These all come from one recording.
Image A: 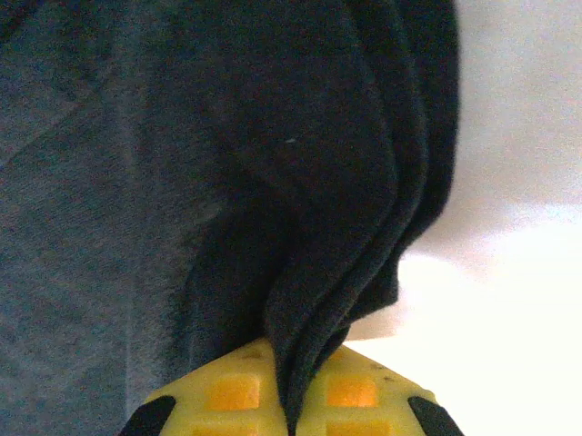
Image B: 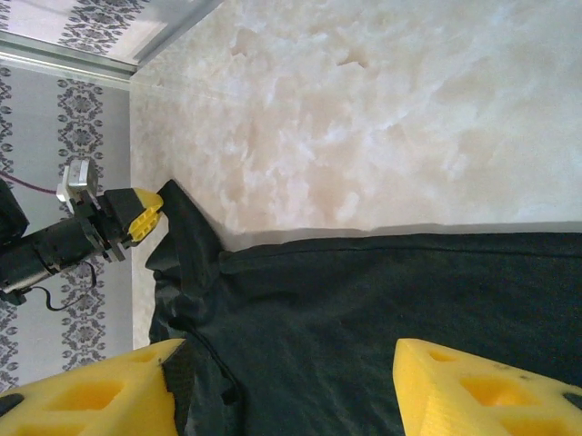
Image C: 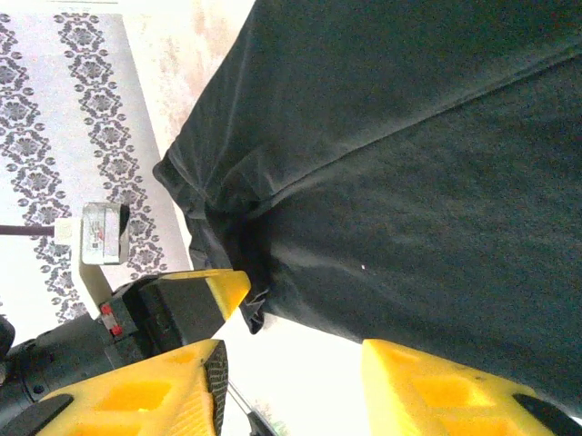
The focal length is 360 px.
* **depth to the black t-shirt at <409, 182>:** 7 inches.
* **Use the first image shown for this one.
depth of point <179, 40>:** 3 inches.
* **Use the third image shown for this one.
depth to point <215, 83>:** 13 inches.
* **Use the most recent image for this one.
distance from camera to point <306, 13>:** 8 inches.
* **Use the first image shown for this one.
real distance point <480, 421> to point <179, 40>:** 5 inches.
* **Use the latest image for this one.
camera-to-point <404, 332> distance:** 8 inches.
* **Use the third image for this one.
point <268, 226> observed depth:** 12 inches.
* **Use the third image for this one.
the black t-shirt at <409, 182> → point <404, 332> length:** 3 inches.
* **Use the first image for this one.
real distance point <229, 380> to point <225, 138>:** 2 inches.
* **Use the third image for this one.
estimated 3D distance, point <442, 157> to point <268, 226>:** 7 inches.
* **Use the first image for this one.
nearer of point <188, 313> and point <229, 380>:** Point <229, 380>.
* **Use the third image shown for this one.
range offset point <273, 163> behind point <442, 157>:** 4 inches.
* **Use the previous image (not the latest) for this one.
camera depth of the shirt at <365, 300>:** 10 inches.
